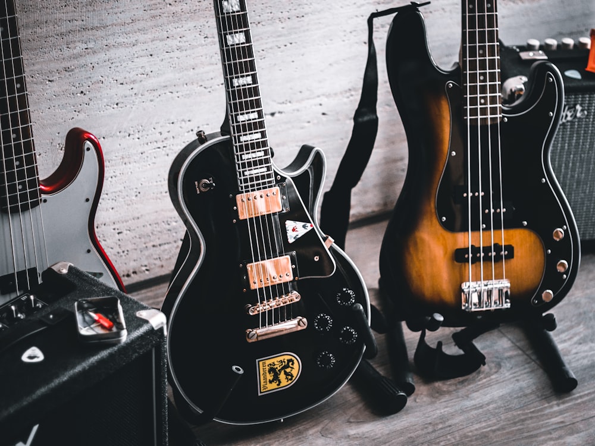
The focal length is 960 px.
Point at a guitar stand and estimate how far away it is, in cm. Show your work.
Pixel: (470, 352)
Edges: (388, 349), (560, 354)
Apparent size = √((560 - 388)² + (354 - 349)²) = 172 px
Actual size ≈ 28.5 cm
Depth = focal length × actual size / apparent size = 960 × 28.5 / 172 = 159.1 cm
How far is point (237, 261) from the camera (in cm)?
140.1
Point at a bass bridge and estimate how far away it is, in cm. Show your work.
Pixel: (485, 295)
Edges: (462, 297), (510, 292)
Apparent size = √((510 - 462)² + (297 - 292)²) = 48 px
Actual size ≈ 7.8 cm
Depth = focal length × actual size / apparent size = 960 × 7.8 / 48 = 156.0 cm
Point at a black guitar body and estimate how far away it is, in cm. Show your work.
Pixel: (446, 184)
Edges: (420, 13), (501, 320)
Apparent size = √((501 - 420)² + (320 - 13)²) = 318 px
Actual size ≈ 49.9 cm
Depth = focal length × actual size / apparent size = 960 × 49.9 / 318 = 150.6 cm
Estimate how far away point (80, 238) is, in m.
1.459
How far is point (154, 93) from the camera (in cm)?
173.6
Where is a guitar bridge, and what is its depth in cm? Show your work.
Pixel: (276, 329)
Edges: (246, 337), (307, 322)
Apparent size = √((307 - 246)² + (337 - 322)²) = 63 px
Actual size ≈ 9.5 cm
Depth = focal length × actual size / apparent size = 960 × 9.5 / 63 = 144.8 cm
